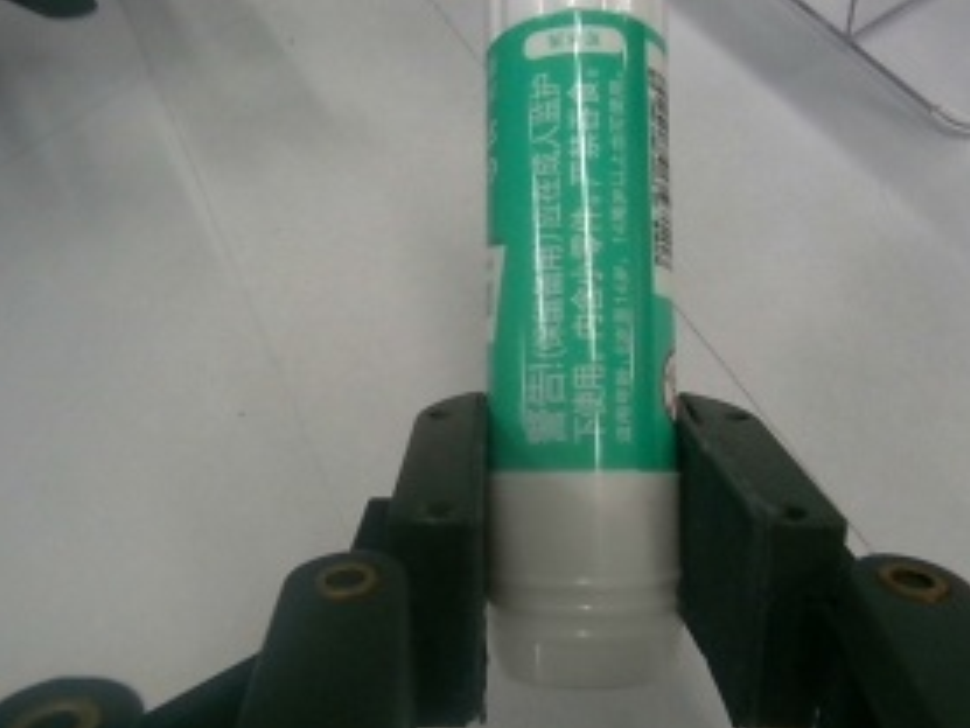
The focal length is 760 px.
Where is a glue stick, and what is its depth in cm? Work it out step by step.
Position in the image: (583, 481)
Edges: (492, 341), (671, 340)
Span in pixels = √((671 − 492)² + (341 − 340)²) = 179 px
Real span ≈ 2.0 cm
Depth = focal length × real span ÷ span in pixels = 760 × 2.0 ÷ 179 = 8.5 cm
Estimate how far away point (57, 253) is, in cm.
23.8
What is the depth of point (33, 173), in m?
0.26
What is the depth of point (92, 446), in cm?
20.4
